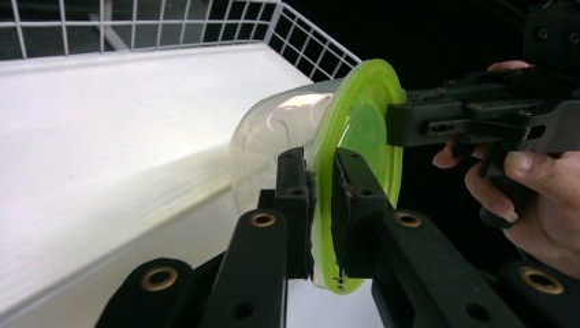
The image puts the spot at pixel (x=45, y=89) at a depth of 191 mm.
Relative to the camera, the plain white floor seen at (x=122, y=123) sits at a depth of 199 mm.
Between the spot at pixel (x=364, y=243) and the spot at pixel (x=125, y=246), the object deeper in the scene is the spot at pixel (x=125, y=246).
The spot at pixel (x=372, y=108) is at a depth of 160 mm.
The range from the camera to the spot at pixel (x=104, y=167) is 171 mm.
The camera is separated from the spot at pixel (x=126, y=125) by 199 mm.
